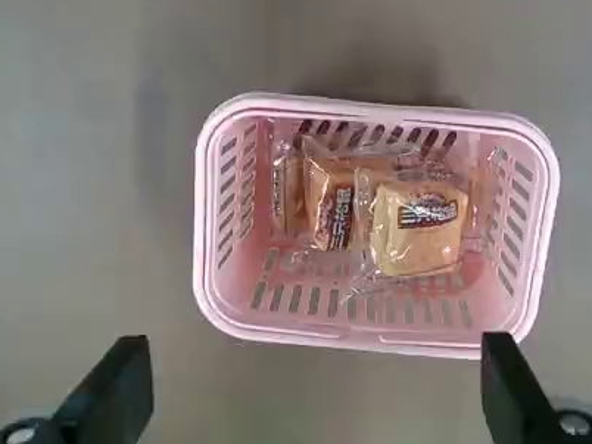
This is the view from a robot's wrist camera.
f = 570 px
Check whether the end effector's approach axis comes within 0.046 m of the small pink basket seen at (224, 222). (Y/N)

N.

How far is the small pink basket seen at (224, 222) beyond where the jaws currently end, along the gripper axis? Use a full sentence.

In the gripper's forward direction, the gap from the tips to the small pink basket seen at (224, 222) measures 0.315 m.

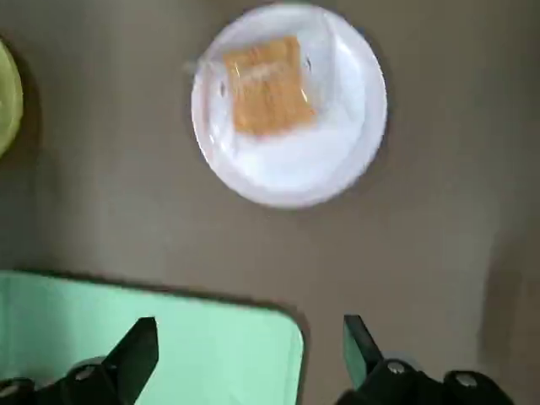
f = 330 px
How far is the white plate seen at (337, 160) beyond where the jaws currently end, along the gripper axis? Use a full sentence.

In the gripper's forward direction, the gap from the tips to the white plate seen at (337, 160) measures 0.177 m.

